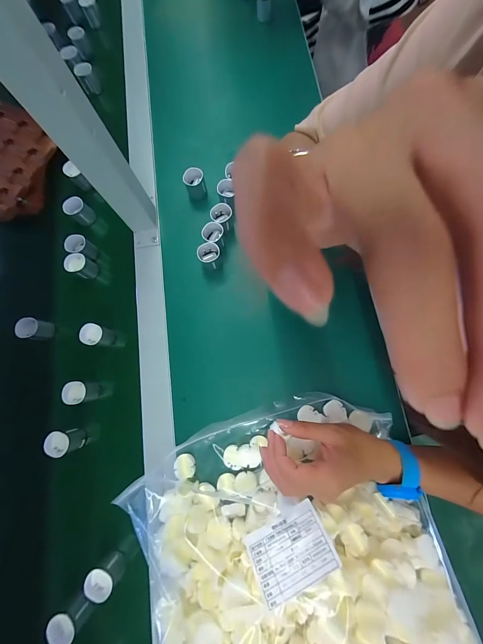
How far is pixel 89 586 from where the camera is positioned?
0.314m

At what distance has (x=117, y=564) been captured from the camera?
331 mm

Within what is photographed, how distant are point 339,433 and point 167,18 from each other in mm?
899

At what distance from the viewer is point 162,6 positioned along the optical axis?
1.879ft

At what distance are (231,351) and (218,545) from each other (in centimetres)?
25.0

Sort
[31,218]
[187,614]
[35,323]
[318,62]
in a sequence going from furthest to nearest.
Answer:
1. [318,62]
2. [31,218]
3. [35,323]
4. [187,614]

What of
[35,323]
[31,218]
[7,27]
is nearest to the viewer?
[7,27]

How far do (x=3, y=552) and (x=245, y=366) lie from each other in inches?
17.04

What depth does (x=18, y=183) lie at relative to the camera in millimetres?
428

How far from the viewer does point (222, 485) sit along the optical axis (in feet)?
1.085

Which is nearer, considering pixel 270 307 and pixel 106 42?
pixel 270 307

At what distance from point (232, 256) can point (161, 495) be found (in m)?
0.322

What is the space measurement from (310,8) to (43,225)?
785 millimetres

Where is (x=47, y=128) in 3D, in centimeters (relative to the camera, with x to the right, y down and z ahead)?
(-17.2, -17.3, 23.4)

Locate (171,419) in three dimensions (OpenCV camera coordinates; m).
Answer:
(-0.091, 0.125, 0.357)

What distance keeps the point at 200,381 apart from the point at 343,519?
0.259 meters

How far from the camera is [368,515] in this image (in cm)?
29.7

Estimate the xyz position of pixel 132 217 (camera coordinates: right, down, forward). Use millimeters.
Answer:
(-153, -148, 374)

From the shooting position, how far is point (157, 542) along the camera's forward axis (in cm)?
29.9

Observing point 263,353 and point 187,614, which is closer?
point 187,614

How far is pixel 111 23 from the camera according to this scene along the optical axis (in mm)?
555

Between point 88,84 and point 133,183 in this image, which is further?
point 88,84

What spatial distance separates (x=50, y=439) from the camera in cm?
34.2
